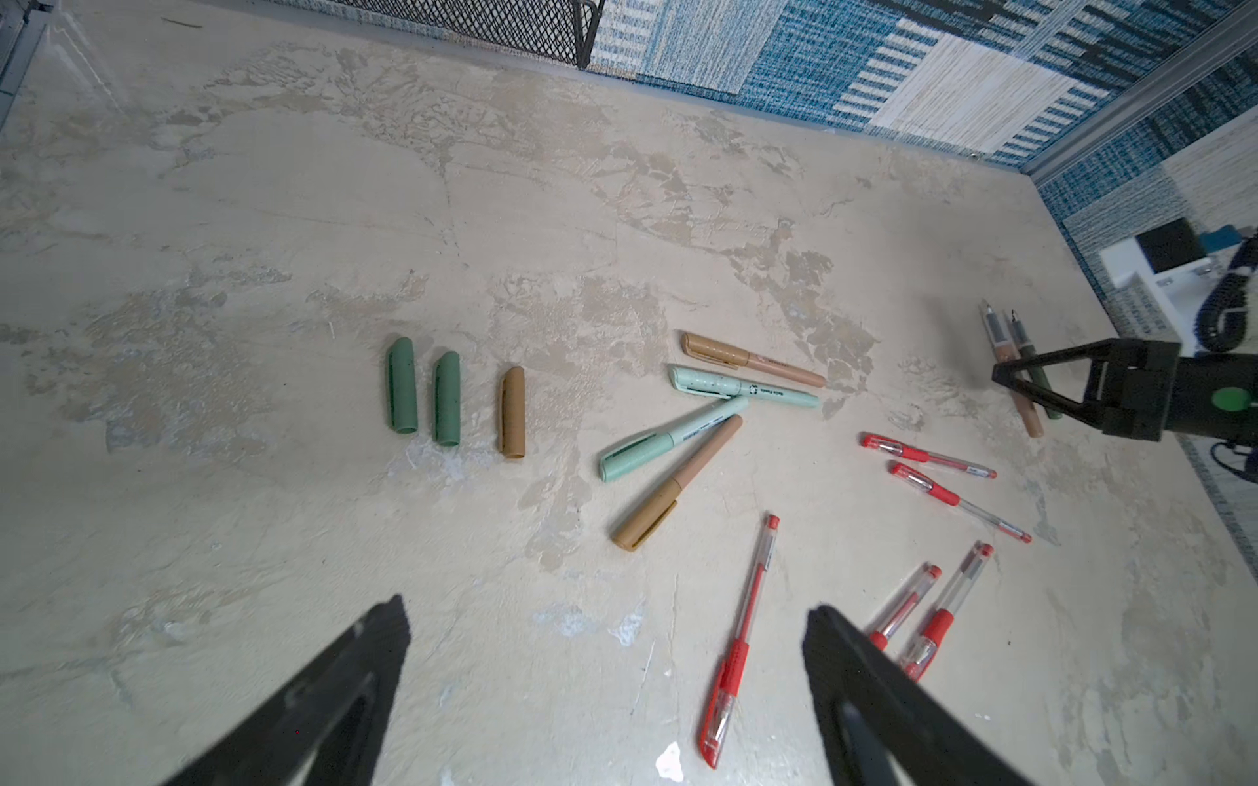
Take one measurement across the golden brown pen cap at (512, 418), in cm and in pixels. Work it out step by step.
Actual size ≈ 5.7 cm
Edge pixels: (512, 367), (512, 458)
Size in the image = 458 - 367 = 91 px
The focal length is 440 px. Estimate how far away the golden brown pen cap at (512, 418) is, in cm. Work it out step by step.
Distance = focal length · actual size / size in the image = 440 · 5.7 / 91 = 27.6 cm
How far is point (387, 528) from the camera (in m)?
0.254
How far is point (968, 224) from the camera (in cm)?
57.2
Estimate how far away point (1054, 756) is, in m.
0.332
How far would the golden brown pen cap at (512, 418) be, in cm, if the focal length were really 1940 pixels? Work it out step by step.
Distance = focal length · actual size / size in the image = 1940 · 5.7 / 91 = 121.5 cm
